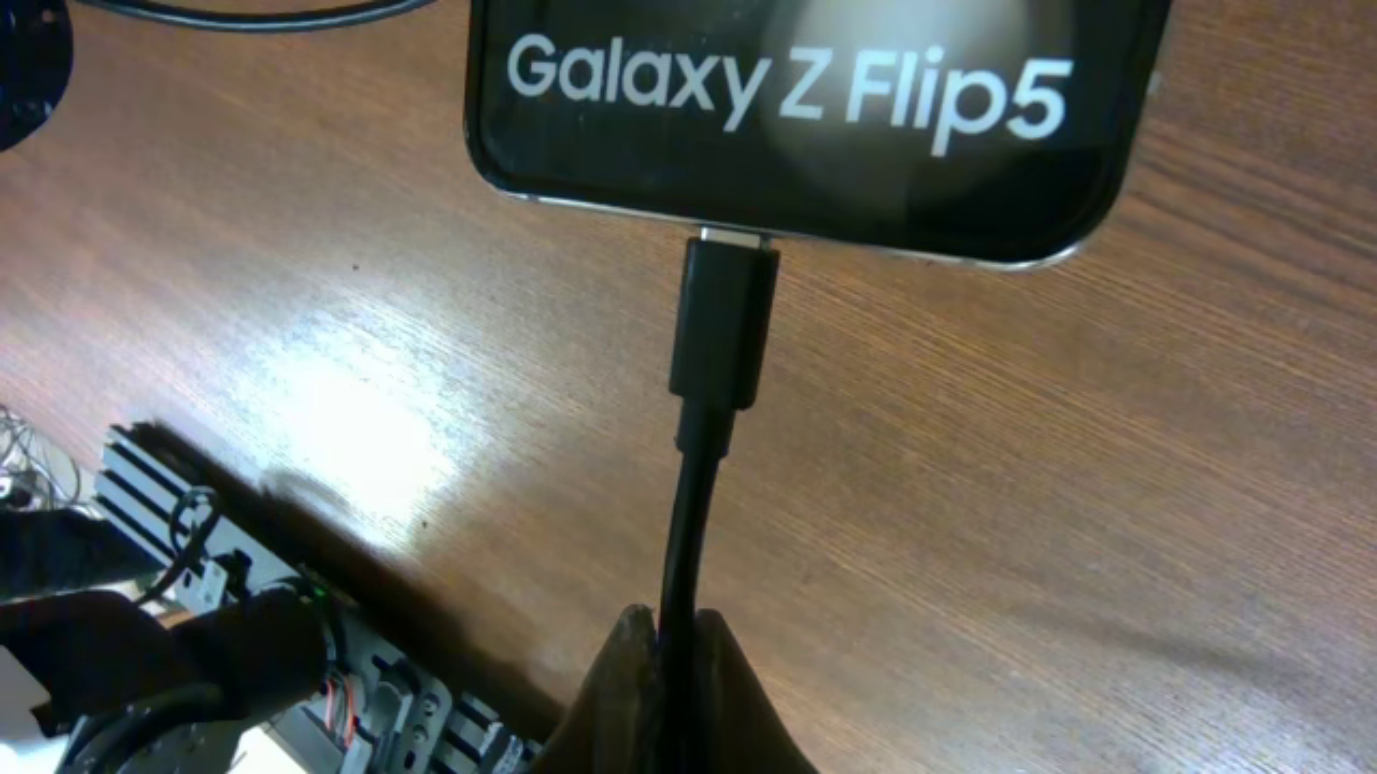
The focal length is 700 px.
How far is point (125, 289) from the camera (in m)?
0.466
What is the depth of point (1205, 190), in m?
0.253
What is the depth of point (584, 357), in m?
0.347
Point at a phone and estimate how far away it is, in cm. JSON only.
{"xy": [900, 125], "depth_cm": 6.6}
